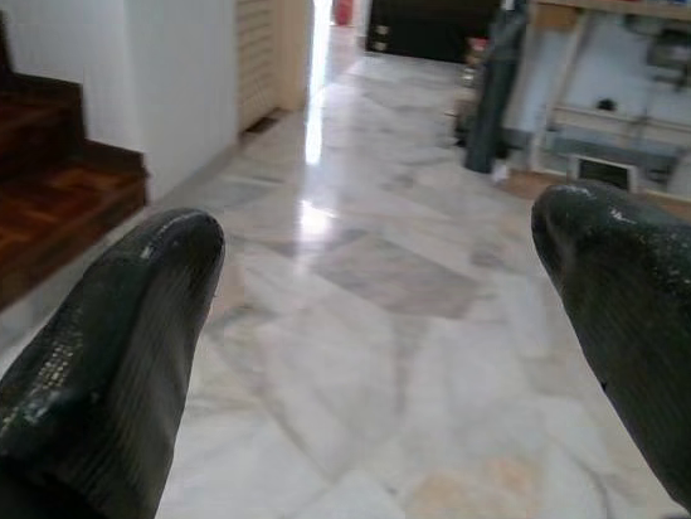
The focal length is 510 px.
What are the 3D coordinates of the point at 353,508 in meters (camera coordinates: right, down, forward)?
(0.013, 0.455, 0.940)

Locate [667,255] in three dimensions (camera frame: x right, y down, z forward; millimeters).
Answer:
(44, -1, 70)

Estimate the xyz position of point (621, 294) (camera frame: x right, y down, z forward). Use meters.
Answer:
(0.041, 0.005, 0.076)

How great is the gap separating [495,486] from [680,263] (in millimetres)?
1068

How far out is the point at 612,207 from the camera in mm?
85

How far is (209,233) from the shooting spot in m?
0.092

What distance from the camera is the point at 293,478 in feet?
3.179

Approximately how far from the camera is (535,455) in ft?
3.533

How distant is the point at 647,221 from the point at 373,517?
977 mm

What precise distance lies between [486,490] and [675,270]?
106.0cm

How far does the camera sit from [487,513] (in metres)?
0.967

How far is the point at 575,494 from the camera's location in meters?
1.017

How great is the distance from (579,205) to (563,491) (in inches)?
43.56

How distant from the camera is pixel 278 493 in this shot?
942 millimetres

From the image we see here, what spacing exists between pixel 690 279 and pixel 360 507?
0.988 meters

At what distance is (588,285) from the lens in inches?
3.30

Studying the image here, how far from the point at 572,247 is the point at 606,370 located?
0.021 meters

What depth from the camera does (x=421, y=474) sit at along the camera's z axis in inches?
39.72
